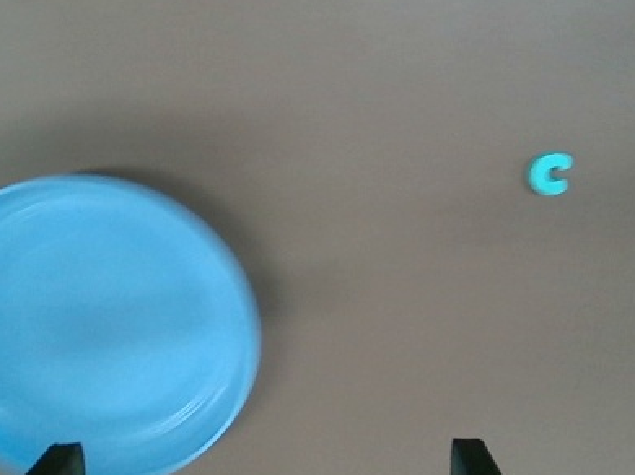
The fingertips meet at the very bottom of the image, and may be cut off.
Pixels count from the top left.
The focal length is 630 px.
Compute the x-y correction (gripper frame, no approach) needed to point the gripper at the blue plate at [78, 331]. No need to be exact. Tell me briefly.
You'd move 5 inches left and 1 inch down.
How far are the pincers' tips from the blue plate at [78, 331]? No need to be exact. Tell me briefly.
10 inches in a straight line.
